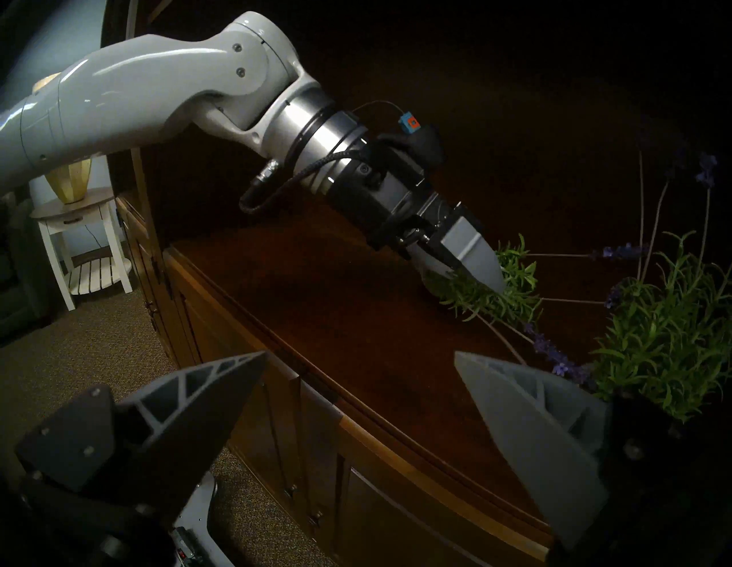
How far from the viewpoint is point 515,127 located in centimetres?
31.9

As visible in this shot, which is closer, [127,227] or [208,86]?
[208,86]

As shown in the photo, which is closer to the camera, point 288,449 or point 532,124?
point 532,124

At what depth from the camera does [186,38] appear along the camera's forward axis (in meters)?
0.383

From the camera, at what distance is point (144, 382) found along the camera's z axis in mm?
1059

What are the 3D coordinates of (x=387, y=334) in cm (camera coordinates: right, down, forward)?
(3.1, 6.3, 32.8)

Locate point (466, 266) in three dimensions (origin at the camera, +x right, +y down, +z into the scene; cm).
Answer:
(7.7, -1.1, 20.0)

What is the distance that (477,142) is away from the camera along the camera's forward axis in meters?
0.358

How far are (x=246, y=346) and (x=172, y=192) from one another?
35.2 cm

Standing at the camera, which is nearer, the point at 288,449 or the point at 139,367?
the point at 288,449

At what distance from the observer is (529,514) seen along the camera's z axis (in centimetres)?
16.4

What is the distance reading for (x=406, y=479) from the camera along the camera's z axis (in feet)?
0.674

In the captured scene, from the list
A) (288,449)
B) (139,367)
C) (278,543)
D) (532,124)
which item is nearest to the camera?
(532,124)

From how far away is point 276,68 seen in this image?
203mm

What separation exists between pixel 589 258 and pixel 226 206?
0.638m

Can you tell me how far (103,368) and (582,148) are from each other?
5.734ft

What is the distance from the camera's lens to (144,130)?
0.184 m

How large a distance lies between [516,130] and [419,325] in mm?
276

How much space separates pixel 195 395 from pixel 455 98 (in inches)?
17.13

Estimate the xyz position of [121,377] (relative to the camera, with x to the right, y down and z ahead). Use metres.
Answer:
(-1.056, 0.424, 1.057)

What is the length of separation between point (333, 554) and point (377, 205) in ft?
2.441

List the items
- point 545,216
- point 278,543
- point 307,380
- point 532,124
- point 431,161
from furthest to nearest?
point 278,543 → point 545,216 → point 532,124 → point 307,380 → point 431,161

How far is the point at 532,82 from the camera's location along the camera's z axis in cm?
28.4
